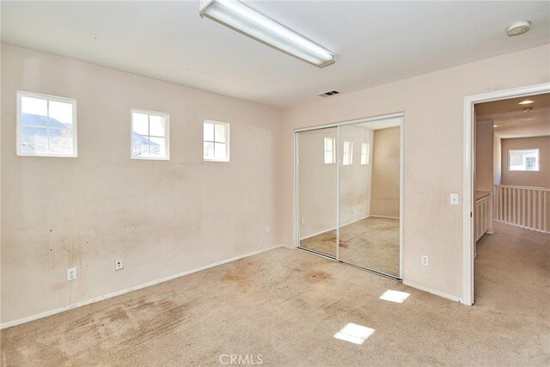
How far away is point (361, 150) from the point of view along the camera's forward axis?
3746 mm

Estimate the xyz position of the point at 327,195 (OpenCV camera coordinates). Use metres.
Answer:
(0.89, 0.20, 4.21)

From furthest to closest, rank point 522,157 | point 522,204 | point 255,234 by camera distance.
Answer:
point 522,157 → point 522,204 → point 255,234

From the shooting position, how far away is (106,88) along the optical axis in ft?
9.05

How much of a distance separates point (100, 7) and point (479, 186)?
269 inches

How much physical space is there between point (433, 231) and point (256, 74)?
2748mm

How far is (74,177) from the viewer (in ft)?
8.51

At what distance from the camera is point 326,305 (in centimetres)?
262

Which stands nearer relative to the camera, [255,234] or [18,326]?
[18,326]

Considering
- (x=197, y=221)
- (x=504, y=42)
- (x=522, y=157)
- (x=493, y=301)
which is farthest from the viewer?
(x=522, y=157)

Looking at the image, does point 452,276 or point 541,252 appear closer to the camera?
point 452,276

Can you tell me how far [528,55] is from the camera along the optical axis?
2.28 meters

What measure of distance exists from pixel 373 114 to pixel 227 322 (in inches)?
120

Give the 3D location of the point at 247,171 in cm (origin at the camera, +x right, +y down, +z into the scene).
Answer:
(-45, -20, 416)

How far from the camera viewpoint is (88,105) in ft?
8.73

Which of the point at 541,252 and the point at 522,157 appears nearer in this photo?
the point at 541,252

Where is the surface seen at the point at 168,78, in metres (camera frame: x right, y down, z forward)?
(-1.31, -1.30, 3.08)

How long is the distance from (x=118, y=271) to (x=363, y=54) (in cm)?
354

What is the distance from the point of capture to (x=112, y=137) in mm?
2811

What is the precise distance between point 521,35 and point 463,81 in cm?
59

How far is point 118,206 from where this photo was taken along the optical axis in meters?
2.87

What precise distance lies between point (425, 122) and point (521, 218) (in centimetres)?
526

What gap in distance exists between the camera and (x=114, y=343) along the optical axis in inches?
80.9
